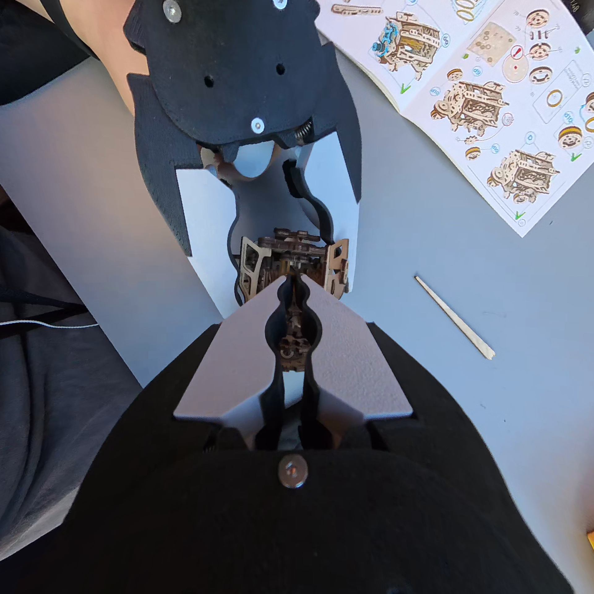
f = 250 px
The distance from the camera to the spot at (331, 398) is 0.068 meters.
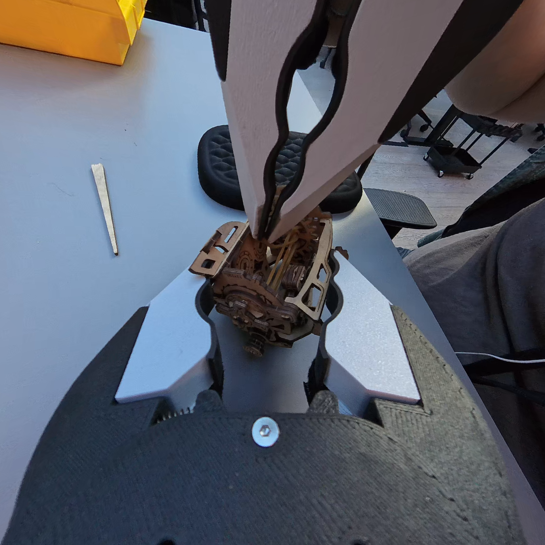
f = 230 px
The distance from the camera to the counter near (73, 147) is 0.218 meters.
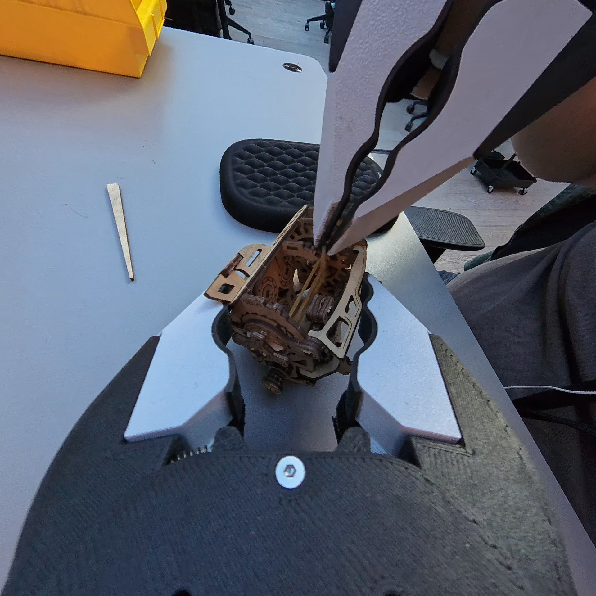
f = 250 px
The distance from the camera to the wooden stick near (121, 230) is 0.192 meters.
